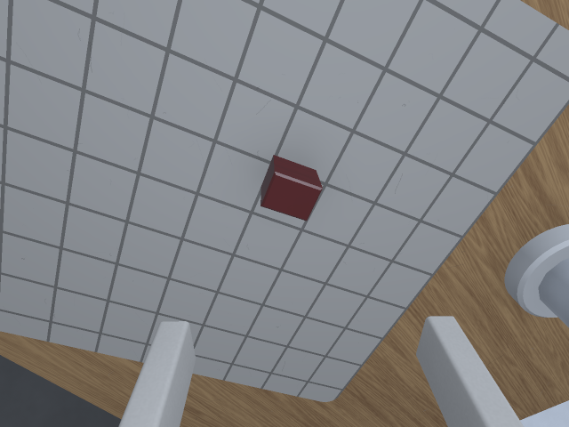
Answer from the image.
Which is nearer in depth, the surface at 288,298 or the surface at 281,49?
The surface at 281,49.

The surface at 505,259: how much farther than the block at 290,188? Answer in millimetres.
82 mm.

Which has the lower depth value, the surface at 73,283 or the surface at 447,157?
The surface at 447,157.

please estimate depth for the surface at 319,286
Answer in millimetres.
296 mm.

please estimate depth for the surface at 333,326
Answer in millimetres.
321 mm.

